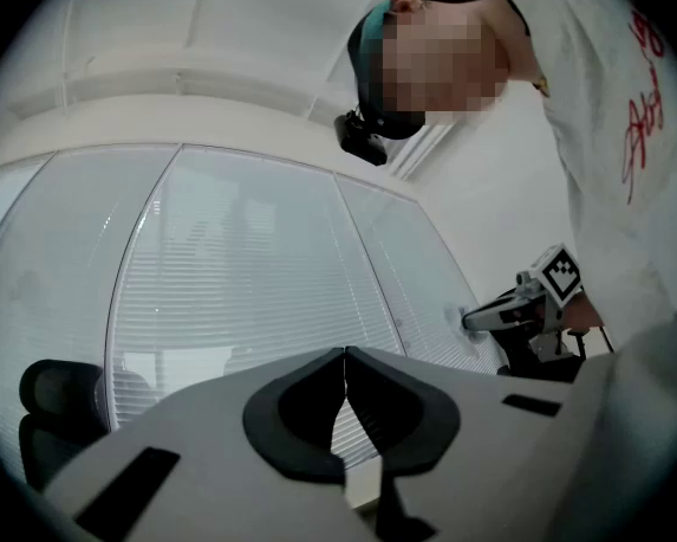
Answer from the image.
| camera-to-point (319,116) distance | 1702 millimetres |
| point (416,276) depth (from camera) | 1121 millimetres |
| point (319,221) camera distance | 965 millimetres |
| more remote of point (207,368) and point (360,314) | Point (360,314) |
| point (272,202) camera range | 874 millimetres |
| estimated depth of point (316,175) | 1192 millimetres |
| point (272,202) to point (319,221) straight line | 273 millimetres |
